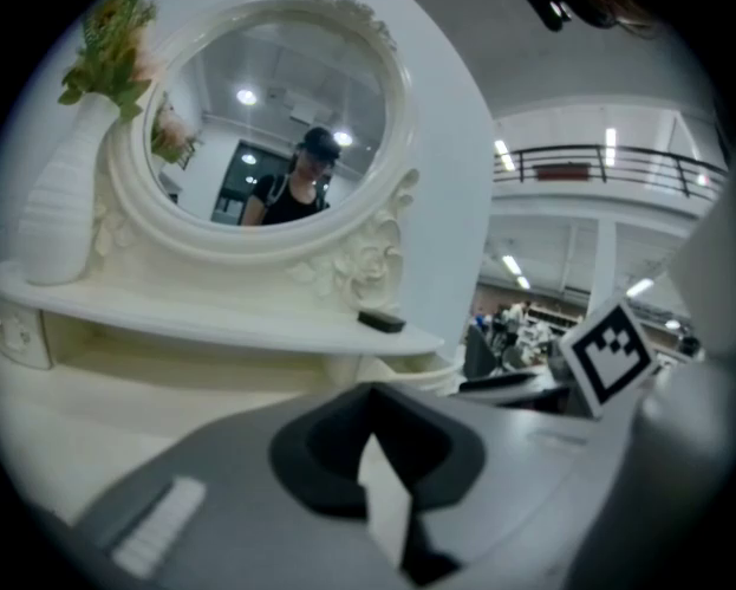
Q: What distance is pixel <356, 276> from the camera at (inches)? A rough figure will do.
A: 12 in.
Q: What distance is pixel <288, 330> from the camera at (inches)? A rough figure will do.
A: 7 in.
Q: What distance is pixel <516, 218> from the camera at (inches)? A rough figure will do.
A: 88 in.
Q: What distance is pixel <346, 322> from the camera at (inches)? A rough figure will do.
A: 11 in.
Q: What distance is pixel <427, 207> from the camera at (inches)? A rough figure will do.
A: 18 in.
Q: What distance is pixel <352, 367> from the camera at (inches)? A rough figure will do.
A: 9 in.
